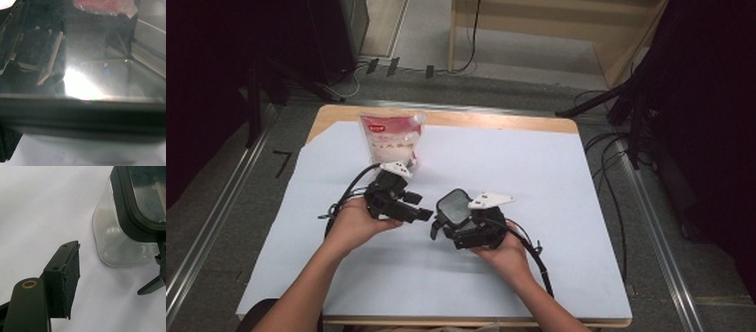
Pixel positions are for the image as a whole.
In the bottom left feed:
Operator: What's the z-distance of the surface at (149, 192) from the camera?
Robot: From where the picture was taken, the surface at (149, 192) is about 12.1 cm away.
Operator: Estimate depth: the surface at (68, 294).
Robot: The surface at (68, 294) sits 7.9 cm from the camera.
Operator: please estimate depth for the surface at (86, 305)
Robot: The surface at (86, 305) appears at a camera distance of 16.1 cm.
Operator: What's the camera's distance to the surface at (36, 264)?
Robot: The camera depth at the surface at (36, 264) is 16.8 cm.
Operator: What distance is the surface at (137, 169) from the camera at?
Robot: The surface at (137, 169) appears at a camera distance of 12.7 cm.
